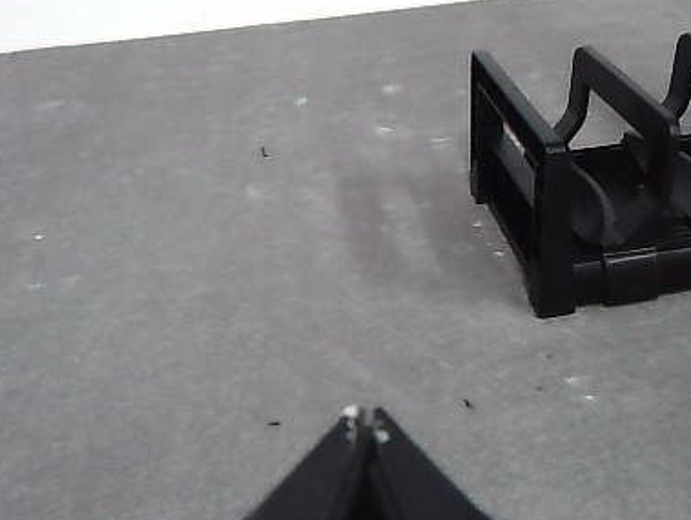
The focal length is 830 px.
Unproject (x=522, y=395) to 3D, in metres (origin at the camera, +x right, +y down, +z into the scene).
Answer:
(0.066, 0.050, 0.305)

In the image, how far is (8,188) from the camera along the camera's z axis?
49.4cm

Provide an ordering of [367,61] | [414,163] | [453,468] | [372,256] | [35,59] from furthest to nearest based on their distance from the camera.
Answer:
1. [35,59]
2. [367,61]
3. [414,163]
4. [372,256]
5. [453,468]

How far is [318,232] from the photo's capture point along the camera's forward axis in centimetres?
42.1

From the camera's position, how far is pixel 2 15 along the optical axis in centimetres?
72.2

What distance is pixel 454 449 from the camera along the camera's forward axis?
285mm

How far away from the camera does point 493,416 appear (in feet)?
0.975

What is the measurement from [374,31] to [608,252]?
0.408m

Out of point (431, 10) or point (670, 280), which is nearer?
point (670, 280)

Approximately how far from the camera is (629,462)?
27.3 centimetres

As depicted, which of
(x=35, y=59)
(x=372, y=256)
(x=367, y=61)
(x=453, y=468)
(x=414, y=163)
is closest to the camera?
(x=453, y=468)

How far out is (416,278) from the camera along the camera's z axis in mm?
377

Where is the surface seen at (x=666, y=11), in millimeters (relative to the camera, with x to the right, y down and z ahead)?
(262, -203, 676)

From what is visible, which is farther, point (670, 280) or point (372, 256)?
point (372, 256)

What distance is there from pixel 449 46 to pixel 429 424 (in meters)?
0.422

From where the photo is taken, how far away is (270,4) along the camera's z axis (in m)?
0.743

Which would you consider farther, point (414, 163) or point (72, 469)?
point (414, 163)

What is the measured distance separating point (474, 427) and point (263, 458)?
0.076 meters

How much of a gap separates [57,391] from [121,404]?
2.9 cm

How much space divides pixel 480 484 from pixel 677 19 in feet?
1.708

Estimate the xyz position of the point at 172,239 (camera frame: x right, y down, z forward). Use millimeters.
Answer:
(-88, -10, 426)

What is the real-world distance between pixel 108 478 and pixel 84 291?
0.126 meters

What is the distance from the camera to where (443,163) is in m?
0.478
